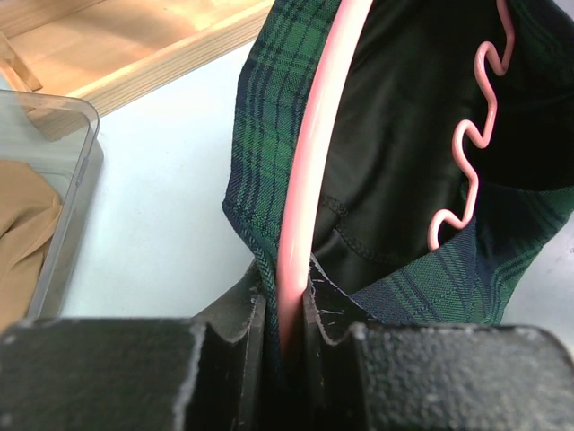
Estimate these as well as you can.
depth from camera for the spot at (412, 145) About 7.8in from the camera.
Is the spot at (520, 329) out past 0.7in from the camera? yes
does the spot at (186, 296) sit closer to the lens than the spot at (157, 102) does yes
Depth check: is the spot at (21, 214) in front of the spot at (350, 99) from the camera's point of view? no
